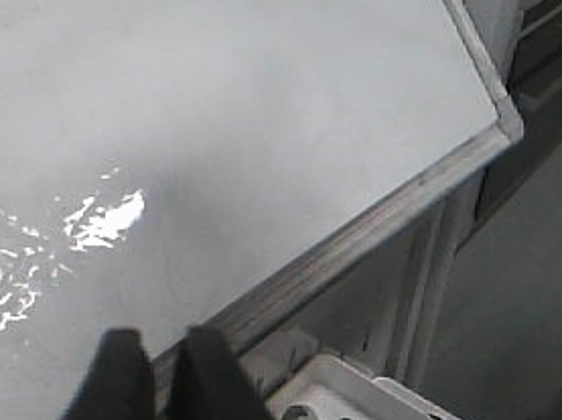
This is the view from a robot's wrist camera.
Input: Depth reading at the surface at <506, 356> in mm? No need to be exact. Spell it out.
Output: One thousand nine hundred ninety-nine millimetres
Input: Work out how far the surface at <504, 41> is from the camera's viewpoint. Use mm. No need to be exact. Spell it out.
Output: Seven hundred forty-six millimetres
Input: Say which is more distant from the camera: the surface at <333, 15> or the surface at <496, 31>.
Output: The surface at <496, 31>
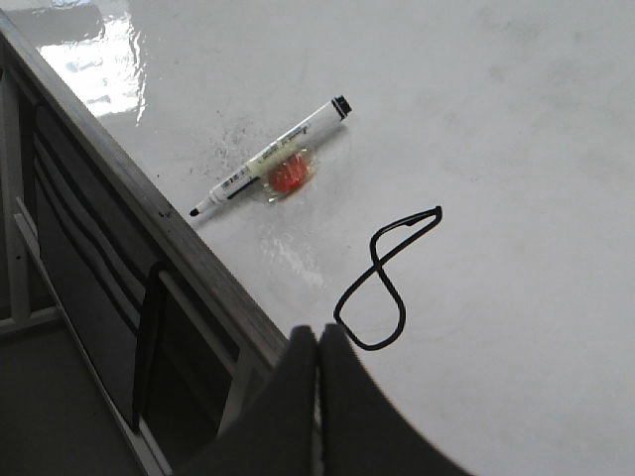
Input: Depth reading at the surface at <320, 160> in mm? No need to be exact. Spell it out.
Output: Three hundred forty-eight millimetres
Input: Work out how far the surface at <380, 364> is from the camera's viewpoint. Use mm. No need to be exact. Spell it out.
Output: Two hundred seventy-three millimetres
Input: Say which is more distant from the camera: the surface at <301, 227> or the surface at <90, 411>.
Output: The surface at <90, 411>
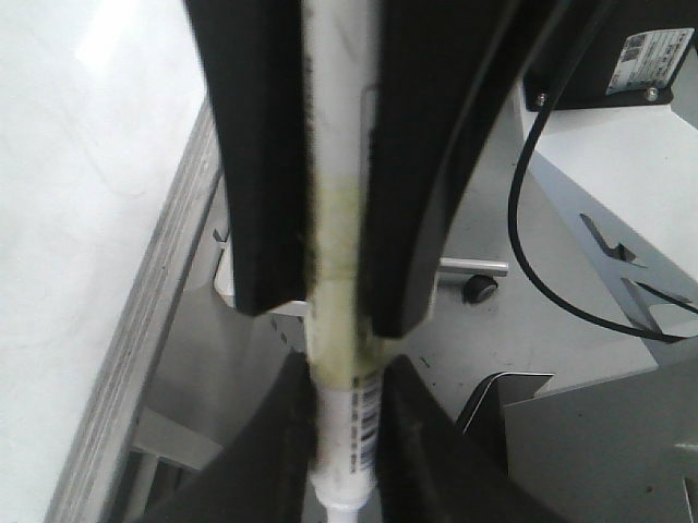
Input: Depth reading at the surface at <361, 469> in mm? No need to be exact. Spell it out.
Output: One hundred two millimetres
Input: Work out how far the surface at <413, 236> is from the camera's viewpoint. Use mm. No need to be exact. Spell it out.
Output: Ninety millimetres
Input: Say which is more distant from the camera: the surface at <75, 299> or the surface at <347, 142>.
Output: The surface at <75, 299>
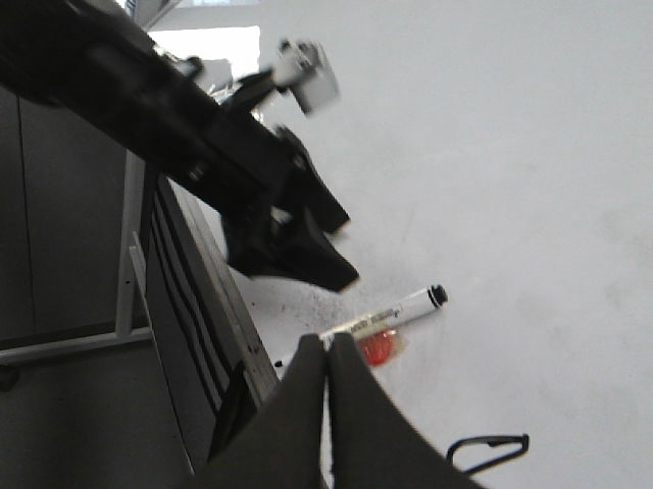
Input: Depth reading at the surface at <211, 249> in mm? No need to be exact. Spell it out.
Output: Four hundred eighty-seven millimetres
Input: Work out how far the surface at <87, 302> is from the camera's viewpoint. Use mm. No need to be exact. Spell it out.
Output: One thousand one hundred eighty-three millimetres
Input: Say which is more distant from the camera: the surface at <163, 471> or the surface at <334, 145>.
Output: The surface at <163, 471>
